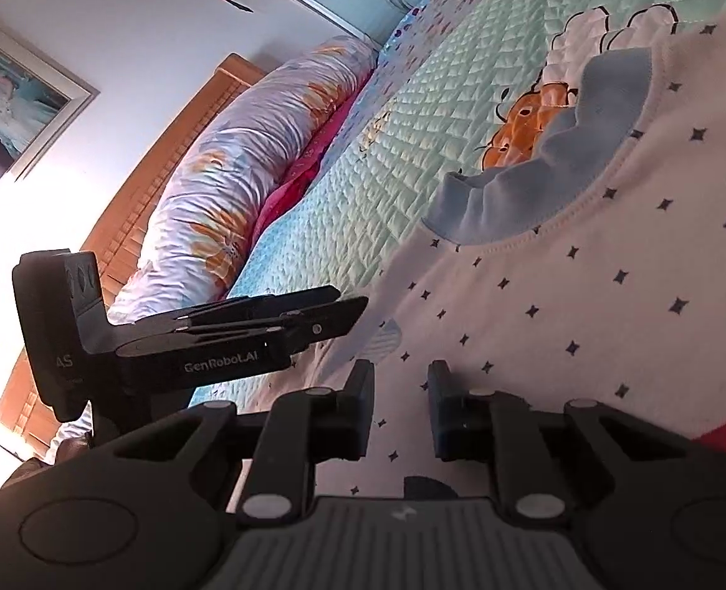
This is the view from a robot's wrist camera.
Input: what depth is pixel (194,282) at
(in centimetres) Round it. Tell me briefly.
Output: Pixel (194,282) has a depth from the camera of 97 centimetres.
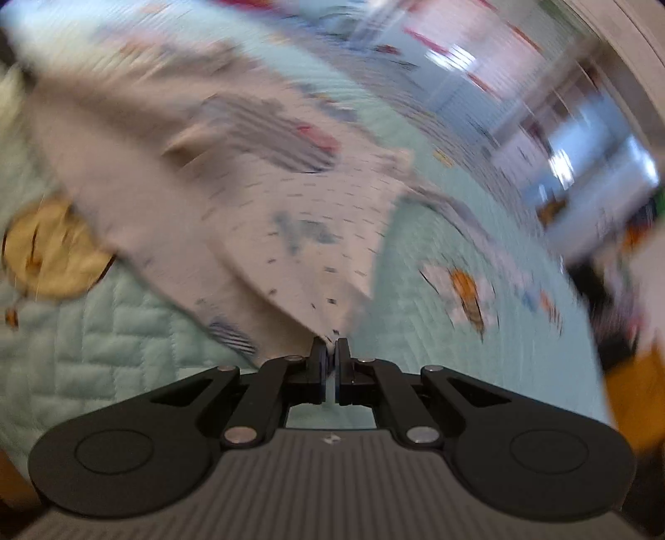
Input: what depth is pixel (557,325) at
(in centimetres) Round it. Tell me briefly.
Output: Pixel (557,325) has a depth from the camera of 48 centimetres.
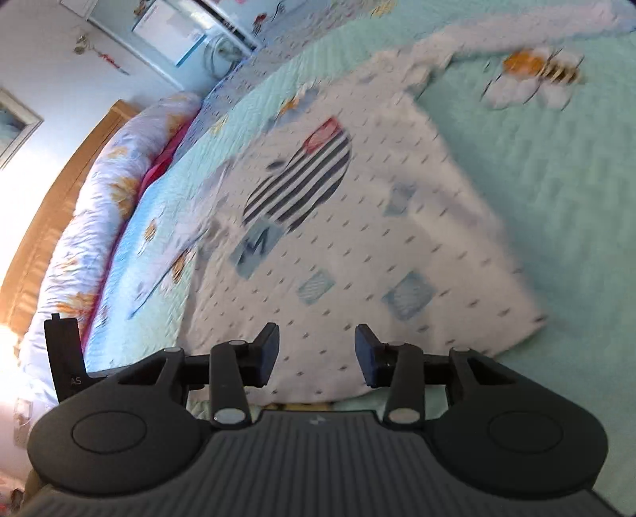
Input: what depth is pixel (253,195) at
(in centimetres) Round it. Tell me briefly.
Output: Pixel (253,195) has a depth from the camera of 39 centimetres.
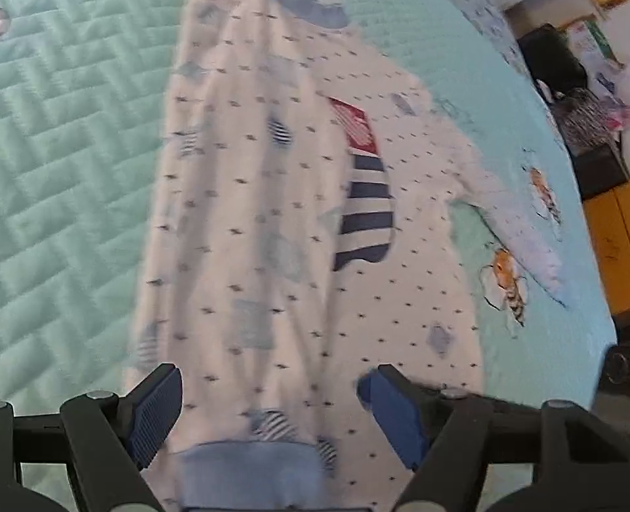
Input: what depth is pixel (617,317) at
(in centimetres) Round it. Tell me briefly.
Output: Pixel (617,317) has a depth from the camera of 139 centimetres.
